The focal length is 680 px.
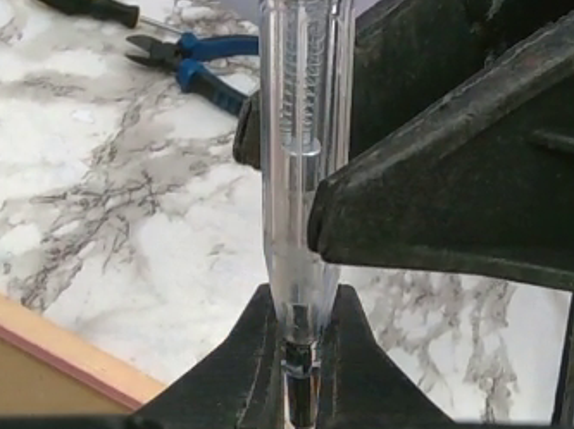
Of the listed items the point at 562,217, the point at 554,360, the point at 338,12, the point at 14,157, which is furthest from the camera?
the point at 554,360

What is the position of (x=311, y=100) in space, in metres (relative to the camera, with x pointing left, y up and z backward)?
(-0.003, 0.015, -0.092)

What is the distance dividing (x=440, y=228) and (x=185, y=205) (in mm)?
369

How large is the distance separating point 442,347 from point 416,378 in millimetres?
38

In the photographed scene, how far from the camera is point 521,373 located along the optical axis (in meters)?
0.477

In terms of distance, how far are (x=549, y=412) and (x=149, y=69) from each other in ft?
1.287

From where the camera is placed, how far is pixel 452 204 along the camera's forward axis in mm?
102

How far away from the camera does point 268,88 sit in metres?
0.093

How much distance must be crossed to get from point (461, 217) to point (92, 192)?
14.47 inches

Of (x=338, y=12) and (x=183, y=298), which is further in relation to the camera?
(x=183, y=298)

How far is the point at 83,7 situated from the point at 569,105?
0.498m

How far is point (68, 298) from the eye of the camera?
38.6cm

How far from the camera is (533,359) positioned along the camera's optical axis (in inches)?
19.32

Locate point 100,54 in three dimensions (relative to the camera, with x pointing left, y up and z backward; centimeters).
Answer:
(14.1, 12.2, -52.5)

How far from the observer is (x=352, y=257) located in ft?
0.331

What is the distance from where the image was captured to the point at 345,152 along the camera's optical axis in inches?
4.04

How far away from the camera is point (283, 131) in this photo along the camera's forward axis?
0.310ft

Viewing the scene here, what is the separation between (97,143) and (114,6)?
0.138m

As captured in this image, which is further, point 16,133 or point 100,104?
point 100,104

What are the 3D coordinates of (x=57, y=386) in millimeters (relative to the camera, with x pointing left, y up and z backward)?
(113, -85, -342)

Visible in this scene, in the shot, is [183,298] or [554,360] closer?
[183,298]

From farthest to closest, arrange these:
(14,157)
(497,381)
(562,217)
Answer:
(497,381) → (14,157) → (562,217)

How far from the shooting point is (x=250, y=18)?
2.098 ft
